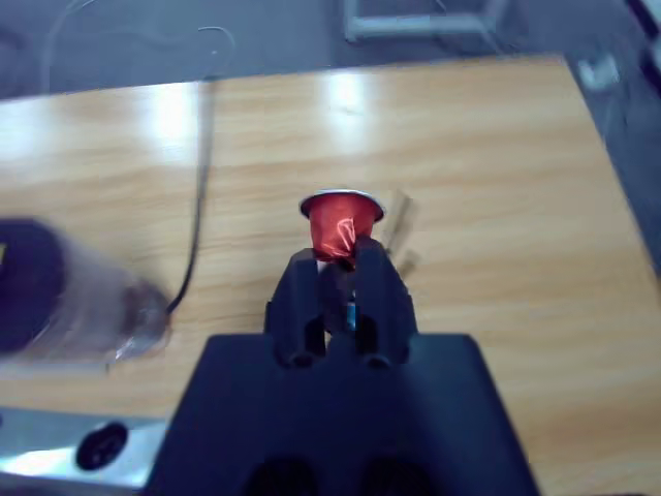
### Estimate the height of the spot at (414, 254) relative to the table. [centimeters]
0.0 centimetres

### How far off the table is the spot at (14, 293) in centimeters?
17.2 centimetres

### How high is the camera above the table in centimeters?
36.8 centimetres

